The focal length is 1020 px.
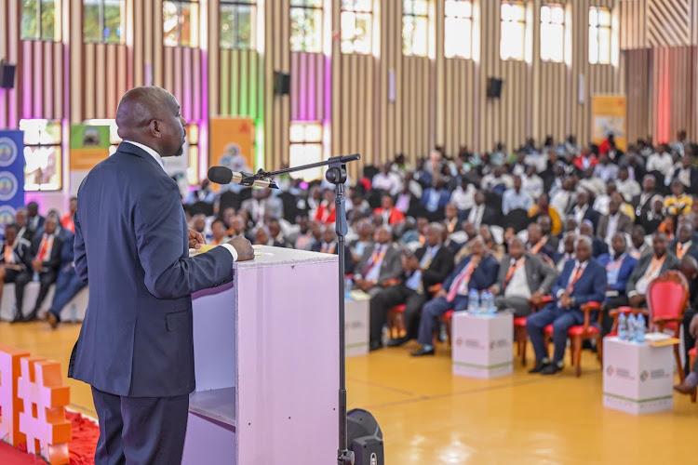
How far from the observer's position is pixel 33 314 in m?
11.6

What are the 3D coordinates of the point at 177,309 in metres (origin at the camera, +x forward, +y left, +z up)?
(2.97, 0.50, -0.22)

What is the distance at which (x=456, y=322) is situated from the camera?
8.80 meters

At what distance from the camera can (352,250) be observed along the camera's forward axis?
11.5 meters

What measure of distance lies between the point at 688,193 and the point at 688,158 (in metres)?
2.54

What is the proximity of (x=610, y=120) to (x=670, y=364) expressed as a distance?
553 inches

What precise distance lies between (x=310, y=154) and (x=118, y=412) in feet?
56.4

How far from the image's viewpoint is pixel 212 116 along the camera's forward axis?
17359 mm

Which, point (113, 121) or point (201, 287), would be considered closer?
point (201, 287)

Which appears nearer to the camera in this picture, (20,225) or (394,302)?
(394,302)

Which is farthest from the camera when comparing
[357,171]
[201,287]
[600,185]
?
[357,171]

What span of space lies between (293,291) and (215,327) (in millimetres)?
532

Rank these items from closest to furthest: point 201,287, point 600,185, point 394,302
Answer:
point 201,287, point 394,302, point 600,185

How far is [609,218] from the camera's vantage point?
1233cm

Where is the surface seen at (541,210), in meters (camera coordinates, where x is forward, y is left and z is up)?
(13.35, -2.50, 0.28)

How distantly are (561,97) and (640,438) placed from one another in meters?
17.2

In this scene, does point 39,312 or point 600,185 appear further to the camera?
point 600,185

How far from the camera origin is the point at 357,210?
1334cm

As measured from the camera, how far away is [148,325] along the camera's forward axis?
292cm

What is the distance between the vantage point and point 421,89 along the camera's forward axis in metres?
21.2

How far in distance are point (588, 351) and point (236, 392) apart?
7.05 m

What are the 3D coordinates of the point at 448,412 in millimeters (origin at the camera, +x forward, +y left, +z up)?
(7238, -700, -1272)

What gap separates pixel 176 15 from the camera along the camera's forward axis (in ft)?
60.2
